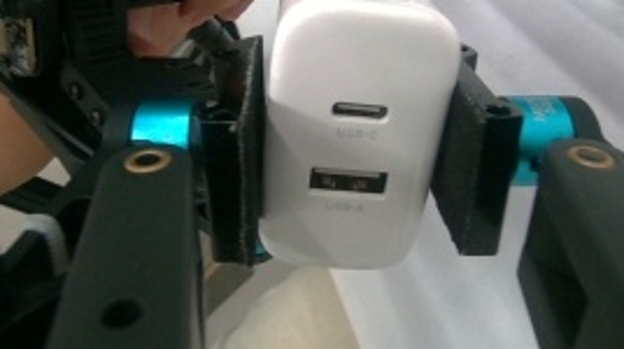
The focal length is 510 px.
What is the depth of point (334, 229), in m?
0.099
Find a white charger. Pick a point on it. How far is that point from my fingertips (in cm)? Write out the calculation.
Where the fingertips would meet: pixel (339, 136), depth ≈ 11.2 cm
White charger: pixel (366, 50), depth ≈ 8.4 cm
Ahead = object depth - fingertip depth = 8.4 - 11.2 = -2.8 cm
Right of the fingertips ≈ 0.2 cm
Down from the fingertips ≈ -1.6 cm
Distance = √(ahead² + right² + down²) = √((-2.8)² + 0.2² + (-1.6)²) = 3.2 cm
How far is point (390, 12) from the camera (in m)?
0.082
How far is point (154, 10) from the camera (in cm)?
17.5
